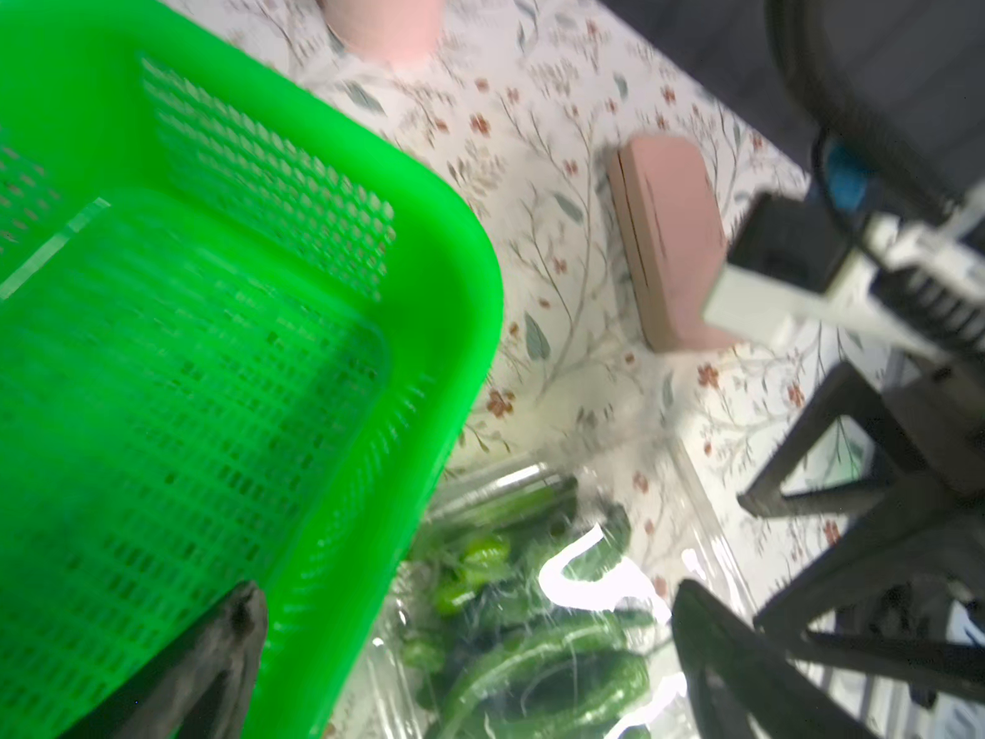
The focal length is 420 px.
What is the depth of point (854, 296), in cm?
13.4
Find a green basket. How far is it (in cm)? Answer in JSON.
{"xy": [183, 296], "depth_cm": 24.1}
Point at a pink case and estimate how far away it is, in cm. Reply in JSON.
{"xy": [671, 223], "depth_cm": 30.4}
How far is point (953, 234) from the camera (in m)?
0.126
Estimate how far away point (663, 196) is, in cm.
31.0
